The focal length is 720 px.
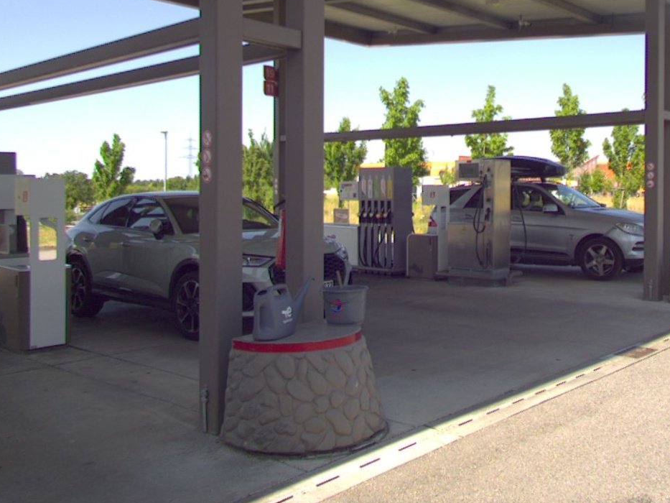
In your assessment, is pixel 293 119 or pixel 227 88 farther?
pixel 293 119

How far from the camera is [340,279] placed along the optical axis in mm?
4840

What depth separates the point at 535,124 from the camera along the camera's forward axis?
34.4ft

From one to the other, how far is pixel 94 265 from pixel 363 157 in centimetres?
2993

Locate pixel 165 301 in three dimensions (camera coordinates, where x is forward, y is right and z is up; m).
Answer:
(7.83, -1.76, -0.50)

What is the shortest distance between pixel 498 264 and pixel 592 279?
181 centimetres

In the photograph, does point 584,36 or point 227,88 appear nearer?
point 227,88

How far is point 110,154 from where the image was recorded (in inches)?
1613

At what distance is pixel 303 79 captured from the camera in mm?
4778

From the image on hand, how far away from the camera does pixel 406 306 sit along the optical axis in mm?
9651

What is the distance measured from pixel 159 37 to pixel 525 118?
7126mm

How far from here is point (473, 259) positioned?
1173 centimetres

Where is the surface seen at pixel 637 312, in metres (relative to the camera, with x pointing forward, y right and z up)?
(8.56, 3.71, -0.73)

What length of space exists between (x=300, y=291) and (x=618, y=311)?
410 centimetres

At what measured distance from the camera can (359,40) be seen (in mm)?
20251

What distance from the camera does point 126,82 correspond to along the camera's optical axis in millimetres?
6487

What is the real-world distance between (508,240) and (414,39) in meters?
9.41

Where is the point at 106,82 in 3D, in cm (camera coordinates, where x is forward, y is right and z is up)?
(680, -211, 153)

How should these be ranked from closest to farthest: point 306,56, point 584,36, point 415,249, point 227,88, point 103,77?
1. point 227,88
2. point 306,56
3. point 103,77
4. point 415,249
5. point 584,36

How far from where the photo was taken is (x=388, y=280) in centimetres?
1283

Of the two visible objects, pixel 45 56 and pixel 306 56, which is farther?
pixel 45 56

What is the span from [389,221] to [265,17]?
852 centimetres

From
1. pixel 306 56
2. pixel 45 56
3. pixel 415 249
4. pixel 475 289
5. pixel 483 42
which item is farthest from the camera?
pixel 483 42
